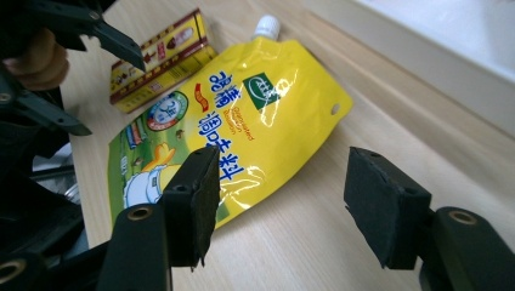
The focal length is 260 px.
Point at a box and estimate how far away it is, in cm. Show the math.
Location: (177, 51)
Edge pixels: (110, 96), (207, 32)
Size in the image = √((207 - 110)² + (96 - 32)²) = 116 px
Actual size ≈ 11.9 cm
Depth = focal length · actual size / size in the image = 260 · 11.9 / 116 = 26.7 cm
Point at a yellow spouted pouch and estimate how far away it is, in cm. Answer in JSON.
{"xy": [261, 106], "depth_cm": 19.1}
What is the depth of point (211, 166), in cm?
9.0
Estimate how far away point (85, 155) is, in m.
0.289
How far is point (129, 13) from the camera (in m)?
0.385
